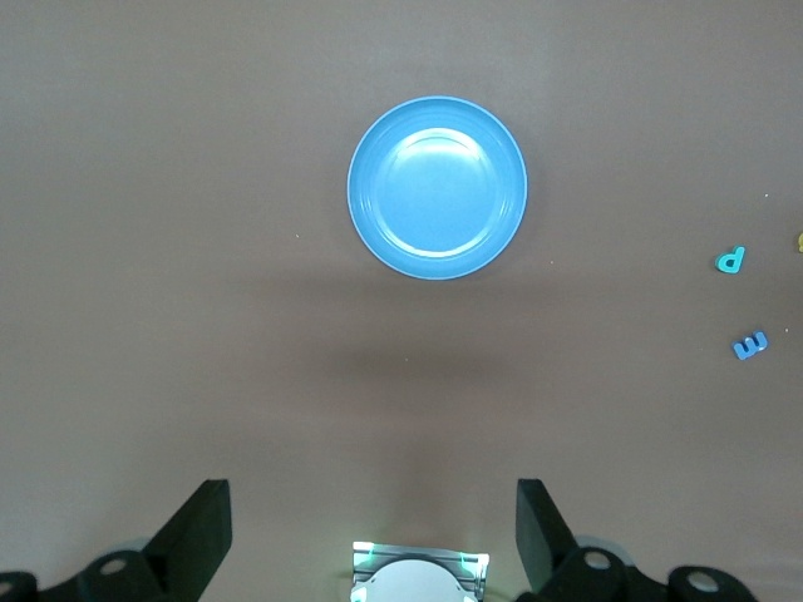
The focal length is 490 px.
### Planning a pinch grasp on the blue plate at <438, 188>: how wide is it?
~19.9 centimeters

